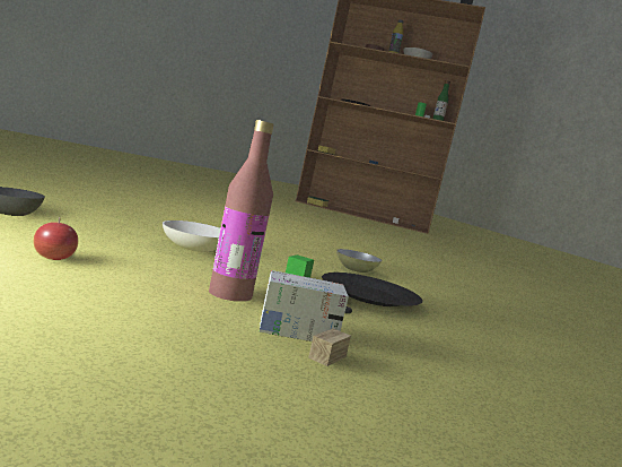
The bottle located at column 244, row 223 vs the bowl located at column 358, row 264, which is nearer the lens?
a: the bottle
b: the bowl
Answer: a
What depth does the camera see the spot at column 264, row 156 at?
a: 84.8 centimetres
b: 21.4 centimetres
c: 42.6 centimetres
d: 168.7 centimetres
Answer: a
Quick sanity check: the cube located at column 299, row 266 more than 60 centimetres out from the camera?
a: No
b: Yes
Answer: b
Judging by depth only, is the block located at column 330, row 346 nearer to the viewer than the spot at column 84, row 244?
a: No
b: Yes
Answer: b
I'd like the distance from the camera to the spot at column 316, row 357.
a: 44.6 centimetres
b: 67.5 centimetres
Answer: b
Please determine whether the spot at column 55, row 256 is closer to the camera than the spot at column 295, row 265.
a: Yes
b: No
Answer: a
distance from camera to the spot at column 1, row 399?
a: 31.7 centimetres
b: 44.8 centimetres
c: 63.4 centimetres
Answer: b
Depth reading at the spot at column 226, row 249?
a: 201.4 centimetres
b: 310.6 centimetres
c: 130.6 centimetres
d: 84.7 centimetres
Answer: d
